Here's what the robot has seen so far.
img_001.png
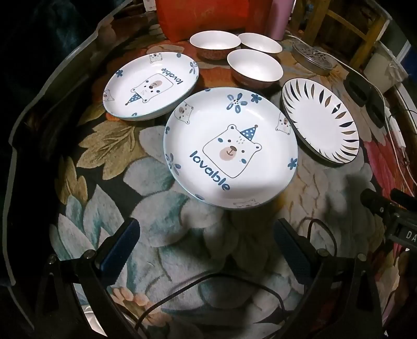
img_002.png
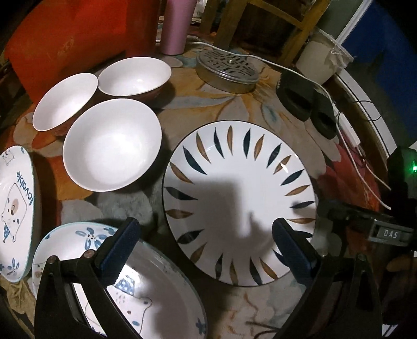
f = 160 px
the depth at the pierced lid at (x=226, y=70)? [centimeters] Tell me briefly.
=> Maybe 24.9 centimetres.
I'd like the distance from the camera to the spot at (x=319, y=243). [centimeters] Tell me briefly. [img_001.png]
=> It's about 19.1 centimetres away.
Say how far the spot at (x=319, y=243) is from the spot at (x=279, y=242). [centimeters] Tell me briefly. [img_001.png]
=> Roughly 17.3 centimetres in a straight line.
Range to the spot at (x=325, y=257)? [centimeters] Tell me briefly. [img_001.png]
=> Maybe 5.8 centimetres.
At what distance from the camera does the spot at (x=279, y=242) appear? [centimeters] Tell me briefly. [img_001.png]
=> 9.3 centimetres.
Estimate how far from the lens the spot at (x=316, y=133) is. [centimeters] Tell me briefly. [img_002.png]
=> Estimated at 31.5 centimetres.
